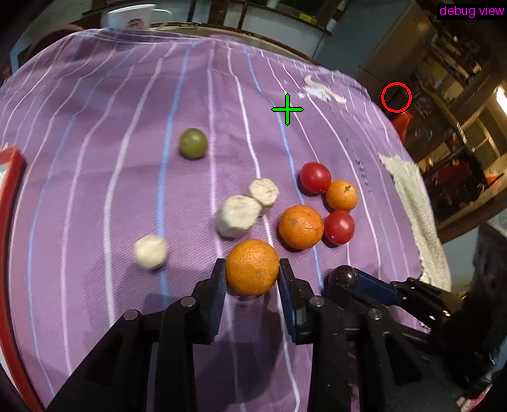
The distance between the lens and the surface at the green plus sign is 25 cm.
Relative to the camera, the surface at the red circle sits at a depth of 113 cm.
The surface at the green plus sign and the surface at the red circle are 174 cm apart.
